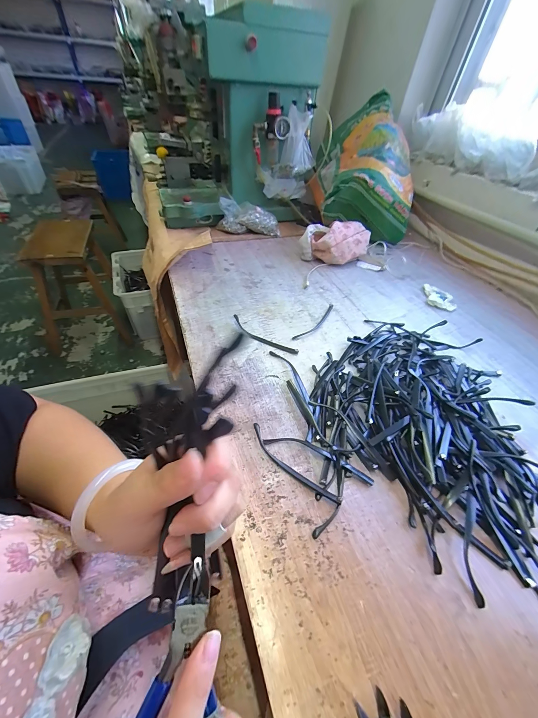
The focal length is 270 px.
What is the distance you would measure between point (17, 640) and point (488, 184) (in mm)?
1068

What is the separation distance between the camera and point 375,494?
1.041 ft

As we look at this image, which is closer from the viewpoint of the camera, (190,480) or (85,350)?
(190,480)

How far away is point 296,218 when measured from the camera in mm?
868

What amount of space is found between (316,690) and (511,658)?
172 millimetres

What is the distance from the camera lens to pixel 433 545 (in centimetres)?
27.6

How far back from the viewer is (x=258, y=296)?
577 millimetres

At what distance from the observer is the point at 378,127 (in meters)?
0.729

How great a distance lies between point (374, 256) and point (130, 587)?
0.810 metres

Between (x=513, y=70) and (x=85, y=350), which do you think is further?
(x=85, y=350)

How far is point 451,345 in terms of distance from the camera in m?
0.501

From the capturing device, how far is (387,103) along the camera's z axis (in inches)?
31.14

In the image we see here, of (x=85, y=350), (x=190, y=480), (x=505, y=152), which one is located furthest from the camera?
(x=85, y=350)

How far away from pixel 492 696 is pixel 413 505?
13.8 centimetres

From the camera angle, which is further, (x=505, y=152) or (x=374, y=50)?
(x=374, y=50)

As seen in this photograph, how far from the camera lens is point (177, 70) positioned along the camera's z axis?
647 millimetres

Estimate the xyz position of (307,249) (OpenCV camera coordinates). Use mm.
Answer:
(95, -270, 672)

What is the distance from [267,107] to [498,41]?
763 mm

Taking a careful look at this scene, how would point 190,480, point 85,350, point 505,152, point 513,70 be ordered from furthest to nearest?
point 85,350
point 513,70
point 505,152
point 190,480

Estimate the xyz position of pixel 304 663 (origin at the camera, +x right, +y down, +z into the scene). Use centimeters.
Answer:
(2.9, 24.9, 22.3)

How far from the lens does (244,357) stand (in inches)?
17.77

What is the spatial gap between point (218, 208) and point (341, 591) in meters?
0.820

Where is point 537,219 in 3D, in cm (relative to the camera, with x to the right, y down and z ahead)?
(61.0, -31.6, 61.9)
